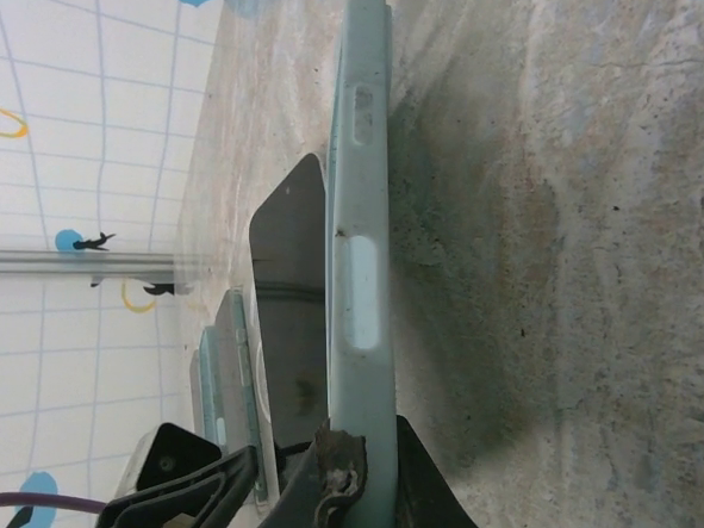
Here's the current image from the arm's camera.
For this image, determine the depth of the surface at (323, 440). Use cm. 7.3 cm
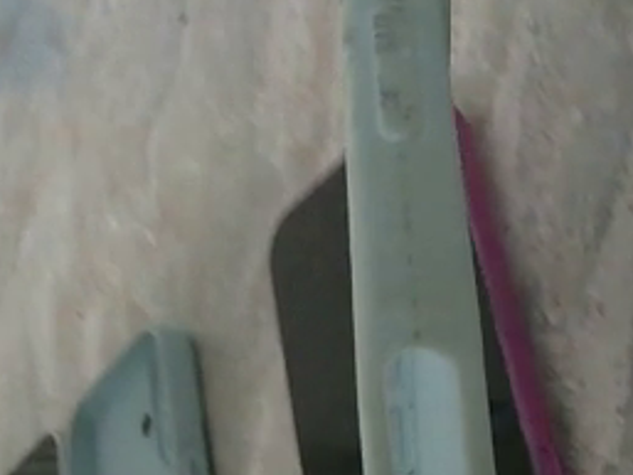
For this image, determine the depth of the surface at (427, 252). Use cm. 8.3 cm
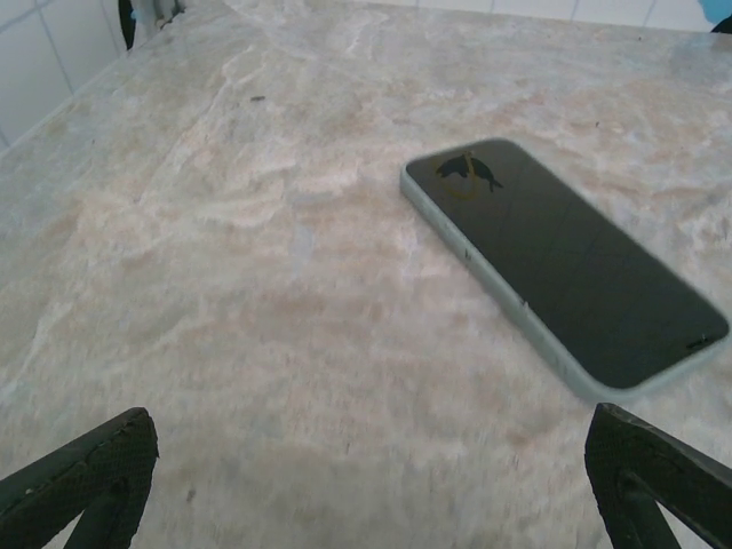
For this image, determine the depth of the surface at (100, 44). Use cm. 39.9 cm
